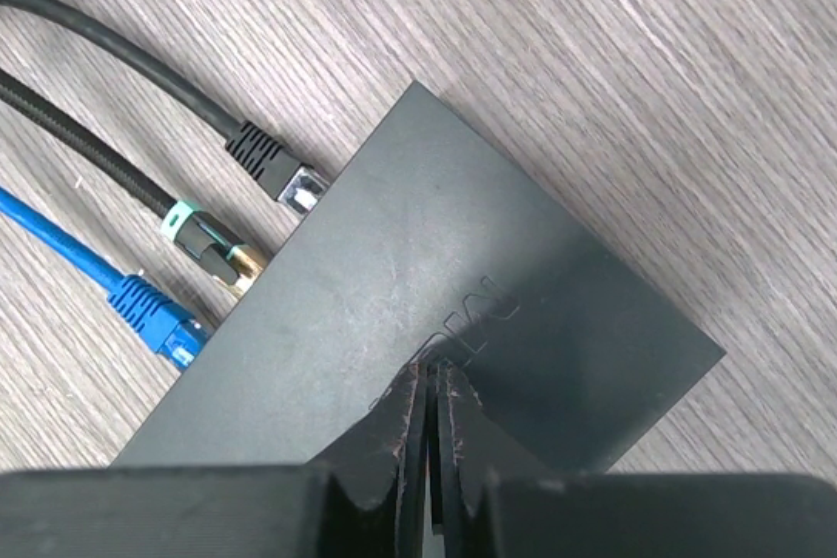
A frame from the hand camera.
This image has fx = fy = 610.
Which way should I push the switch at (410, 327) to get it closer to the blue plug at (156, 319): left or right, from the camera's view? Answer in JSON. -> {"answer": "left"}
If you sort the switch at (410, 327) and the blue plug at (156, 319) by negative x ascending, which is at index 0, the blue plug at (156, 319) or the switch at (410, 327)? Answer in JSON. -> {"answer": "the switch"}
